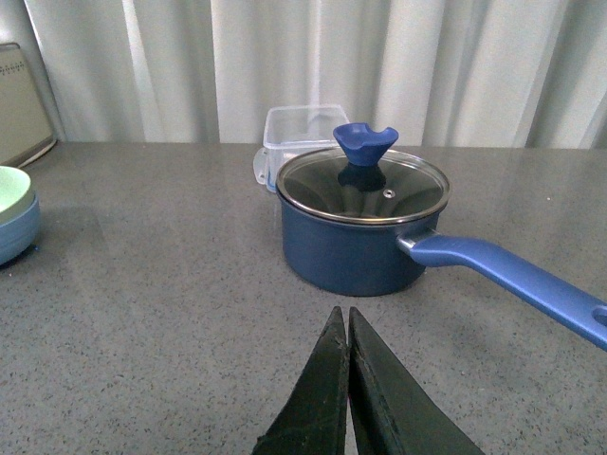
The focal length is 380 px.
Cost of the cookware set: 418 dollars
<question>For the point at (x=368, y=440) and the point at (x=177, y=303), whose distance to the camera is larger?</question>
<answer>the point at (x=177, y=303)</answer>
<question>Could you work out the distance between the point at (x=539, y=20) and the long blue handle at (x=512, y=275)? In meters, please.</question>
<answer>roughly 0.580 m</answer>
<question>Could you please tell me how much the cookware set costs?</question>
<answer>418 dollars</answer>
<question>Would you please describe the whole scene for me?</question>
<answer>A dark blue pot with a glass lid and a long handle sits on a grey speckled surface, with a clear plastic container behind it. Stacked bowls and part of a beige object are at the left edge, and a pale curtain-like backdrop hangs behind. The dark tips of a gripper are visible at the bottom.</answer>
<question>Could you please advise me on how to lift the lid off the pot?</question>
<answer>Grip the knob on top of the lid firmly and lift it straight up, keeping the glass level.</answer>
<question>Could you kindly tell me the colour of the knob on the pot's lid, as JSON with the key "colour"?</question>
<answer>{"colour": "blue"}</answer>
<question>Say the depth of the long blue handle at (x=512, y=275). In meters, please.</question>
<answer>roughly 0.244 m</answer>
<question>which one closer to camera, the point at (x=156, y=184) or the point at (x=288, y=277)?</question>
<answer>the point at (x=288, y=277)</answer>
